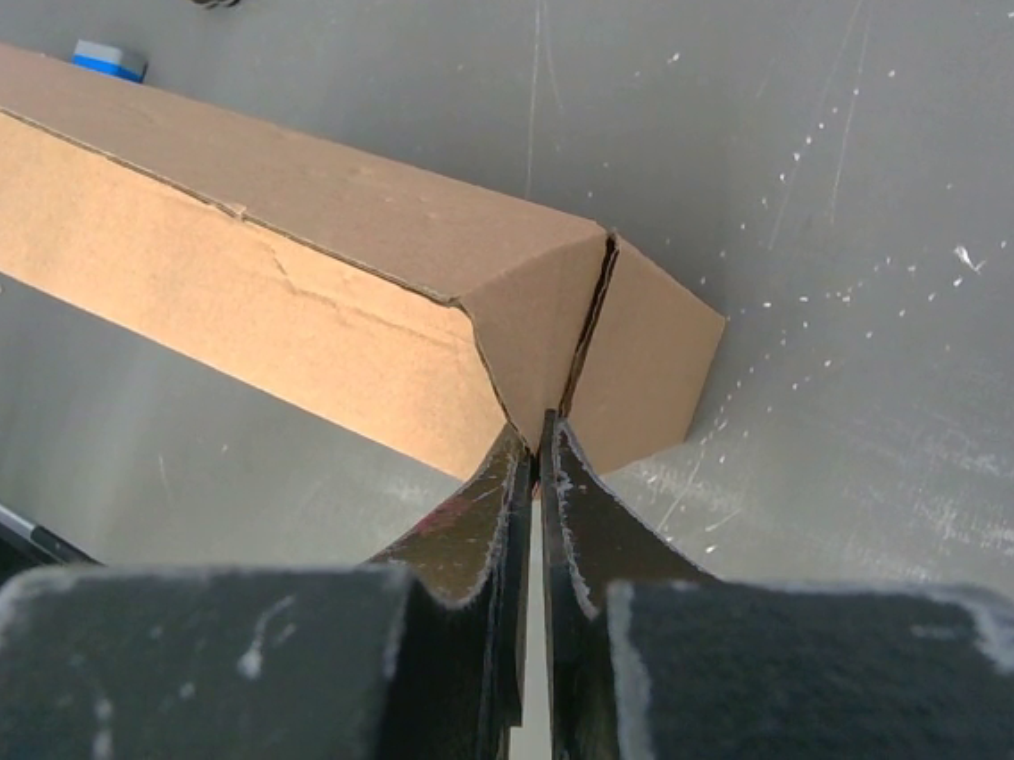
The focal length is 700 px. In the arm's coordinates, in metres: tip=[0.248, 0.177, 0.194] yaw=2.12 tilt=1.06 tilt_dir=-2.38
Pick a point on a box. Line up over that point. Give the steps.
Box: at (423, 309)
Spot straight below the gripper: (652, 437)
Error right in the image ≈ -0.024 m
Error up in the image ≈ 0.026 m
Image right, in the arm's axes = (cos(yaw), sin(yaw)) = (cos(2.12), sin(2.12)) = (-0.522, 0.853)
Image up, in the arm's axes = (-sin(yaw), cos(yaw)) = (-0.853, -0.522)
Move = error right · image right + error up · image up = -0.024 · (-0.522, 0.853) + 0.026 · (-0.853, -0.522) = (-0.010, -0.034) m
Goal = tip + move = (0.248, 0.177) + (-0.010, -0.034) = (0.238, 0.143) m
Length of the move = √((-0.010)² + (-0.034)²) = 0.035 m
Lined up before the move (within 0.02 m)? 0.035 ≥ 0.02, so no
